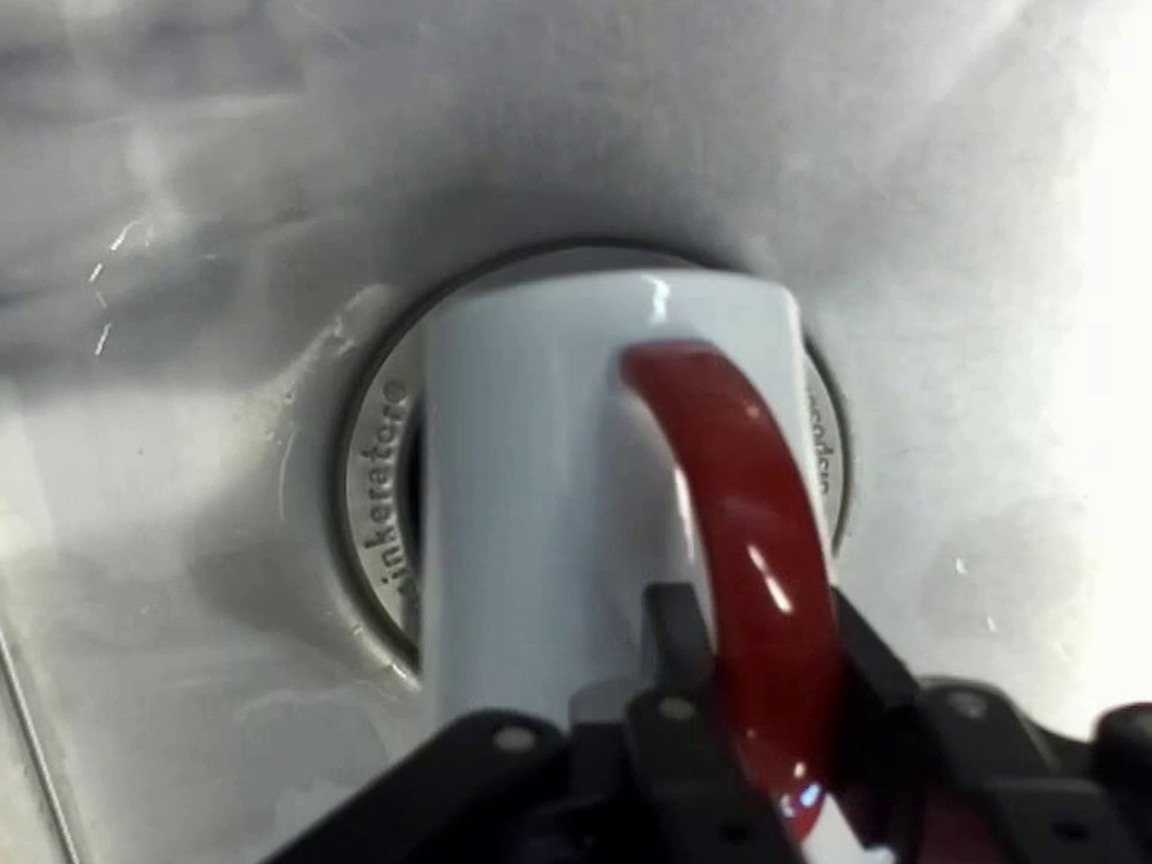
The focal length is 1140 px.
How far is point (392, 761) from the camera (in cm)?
28.4
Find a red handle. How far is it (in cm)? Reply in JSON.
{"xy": [751, 525], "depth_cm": 14.3}
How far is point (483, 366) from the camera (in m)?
0.192
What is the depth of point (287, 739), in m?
0.279
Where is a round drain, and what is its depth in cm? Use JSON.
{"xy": [378, 493], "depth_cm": 25.6}
